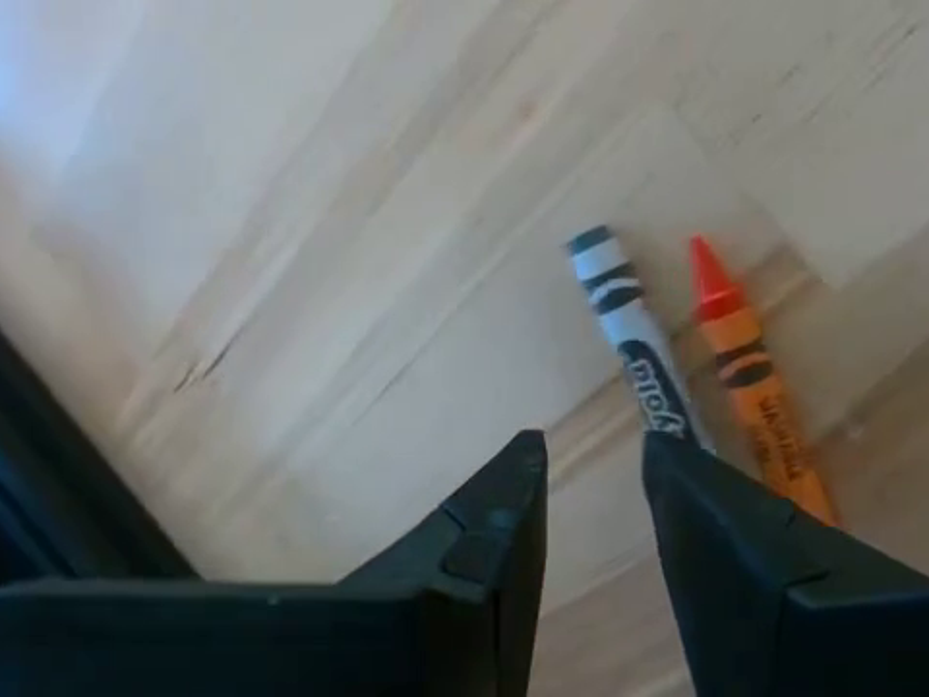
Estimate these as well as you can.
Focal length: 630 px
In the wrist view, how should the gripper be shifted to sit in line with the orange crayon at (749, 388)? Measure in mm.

Right 23 mm; up 15 mm

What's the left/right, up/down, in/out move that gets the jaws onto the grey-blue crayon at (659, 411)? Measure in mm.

Right 9 mm; up 9 mm; forward 2 mm

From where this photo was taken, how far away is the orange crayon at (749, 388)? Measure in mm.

103 mm

